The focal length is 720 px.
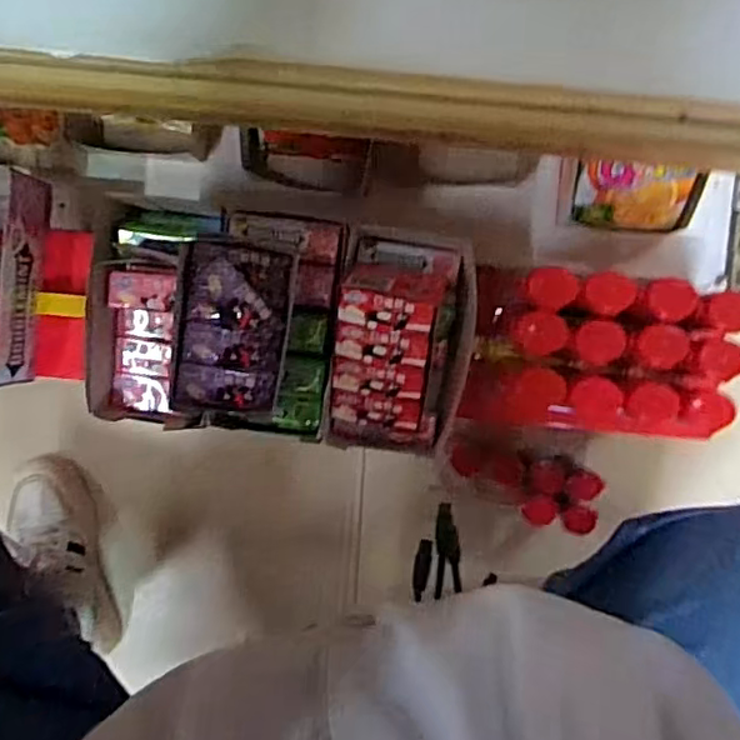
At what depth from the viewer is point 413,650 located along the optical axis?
28.8cm

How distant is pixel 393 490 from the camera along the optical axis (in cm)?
78.7

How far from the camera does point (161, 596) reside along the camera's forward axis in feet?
2.647

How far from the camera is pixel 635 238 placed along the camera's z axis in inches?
25.37

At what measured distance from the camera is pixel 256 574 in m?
0.810

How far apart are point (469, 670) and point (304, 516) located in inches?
21.98

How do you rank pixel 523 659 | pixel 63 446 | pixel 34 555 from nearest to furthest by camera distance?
pixel 523 659 < pixel 34 555 < pixel 63 446

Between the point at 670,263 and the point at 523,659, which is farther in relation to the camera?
the point at 670,263

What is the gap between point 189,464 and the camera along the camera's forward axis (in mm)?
795

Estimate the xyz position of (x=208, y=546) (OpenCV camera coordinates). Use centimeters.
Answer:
(-18.3, 20.0, 81.0)

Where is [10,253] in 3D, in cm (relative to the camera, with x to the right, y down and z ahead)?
(-26.2, -8.5, 52.1)

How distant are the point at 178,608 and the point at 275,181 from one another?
0.487 metres

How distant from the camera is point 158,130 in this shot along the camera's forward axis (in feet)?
2.059

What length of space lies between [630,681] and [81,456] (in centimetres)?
71.7

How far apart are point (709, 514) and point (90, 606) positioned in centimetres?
58.7

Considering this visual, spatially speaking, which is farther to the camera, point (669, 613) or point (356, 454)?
point (356, 454)

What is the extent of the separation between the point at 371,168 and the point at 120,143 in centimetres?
22.5

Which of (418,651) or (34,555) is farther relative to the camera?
(34,555)

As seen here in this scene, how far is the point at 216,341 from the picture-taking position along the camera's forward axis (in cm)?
49.3

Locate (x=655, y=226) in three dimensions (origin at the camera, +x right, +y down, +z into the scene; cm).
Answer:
(25.0, -12.5, 62.7)

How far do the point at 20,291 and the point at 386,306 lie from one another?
281mm

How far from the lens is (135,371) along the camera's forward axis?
0.547m

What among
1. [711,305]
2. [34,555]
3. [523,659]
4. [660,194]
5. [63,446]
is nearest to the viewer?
[523,659]
